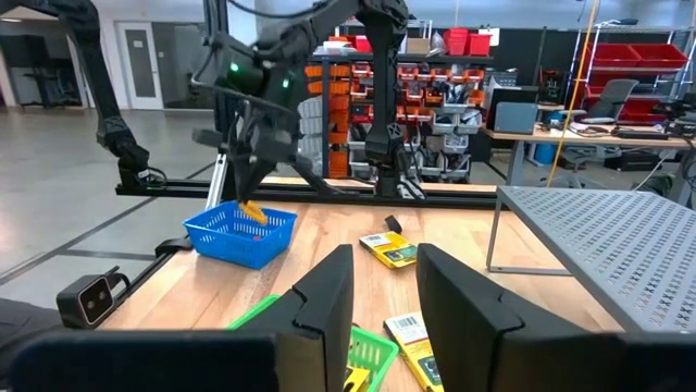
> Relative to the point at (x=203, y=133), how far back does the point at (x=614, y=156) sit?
3.07 metres
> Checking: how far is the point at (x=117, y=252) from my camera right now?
2.18 metres
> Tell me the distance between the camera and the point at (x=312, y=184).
0.80 metres
